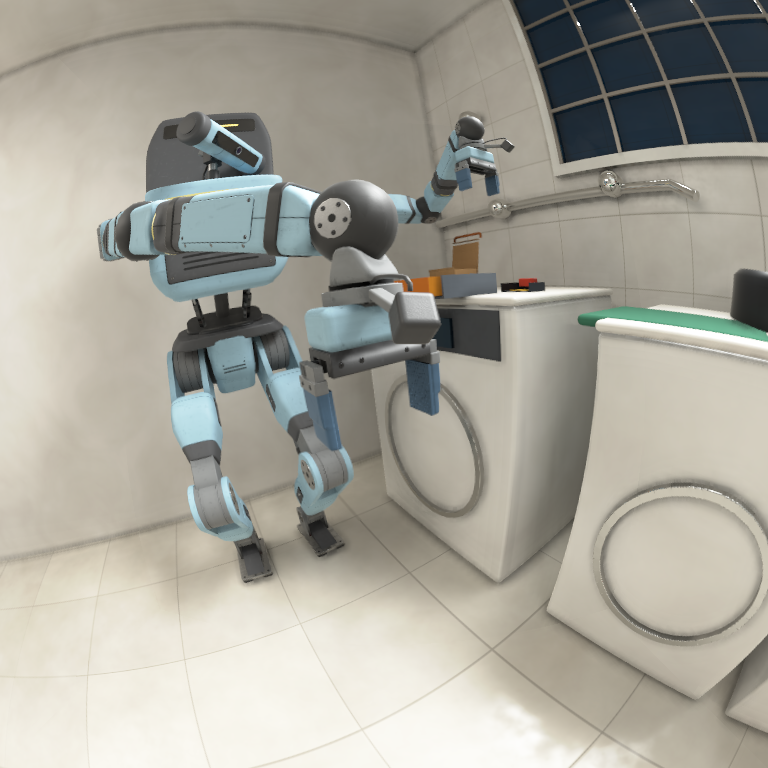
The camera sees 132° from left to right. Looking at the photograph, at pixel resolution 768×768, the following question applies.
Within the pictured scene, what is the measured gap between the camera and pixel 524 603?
823 mm

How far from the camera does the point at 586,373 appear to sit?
921mm

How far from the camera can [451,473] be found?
102.6cm

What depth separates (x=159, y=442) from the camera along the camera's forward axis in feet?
4.226

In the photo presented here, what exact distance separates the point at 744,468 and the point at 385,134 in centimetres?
208.6

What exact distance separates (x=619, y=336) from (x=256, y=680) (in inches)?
48.36

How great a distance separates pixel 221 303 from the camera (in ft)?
3.047

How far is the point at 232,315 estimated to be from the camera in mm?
979

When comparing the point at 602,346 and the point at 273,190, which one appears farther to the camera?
the point at 602,346

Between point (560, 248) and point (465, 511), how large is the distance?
1175 millimetres

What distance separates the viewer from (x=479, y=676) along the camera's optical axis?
2.016ft

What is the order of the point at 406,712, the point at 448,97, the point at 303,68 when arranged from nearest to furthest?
the point at 406,712 < the point at 303,68 < the point at 448,97

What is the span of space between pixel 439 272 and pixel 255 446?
1171mm

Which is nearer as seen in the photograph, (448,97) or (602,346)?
(602,346)

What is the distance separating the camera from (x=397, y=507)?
1425 millimetres

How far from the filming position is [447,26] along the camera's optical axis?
1.157 metres

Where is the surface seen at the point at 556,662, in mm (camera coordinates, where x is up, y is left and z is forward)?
(-758, -470, 591)

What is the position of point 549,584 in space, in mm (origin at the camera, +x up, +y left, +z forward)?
(-666, -549, 869)

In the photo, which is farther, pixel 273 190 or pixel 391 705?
pixel 391 705

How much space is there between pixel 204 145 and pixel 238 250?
1.969 ft

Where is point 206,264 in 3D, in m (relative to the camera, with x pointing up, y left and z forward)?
(0.296, 0.440, 0.707)

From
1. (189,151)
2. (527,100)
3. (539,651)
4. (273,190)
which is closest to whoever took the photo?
(273,190)

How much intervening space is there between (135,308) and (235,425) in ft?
2.379
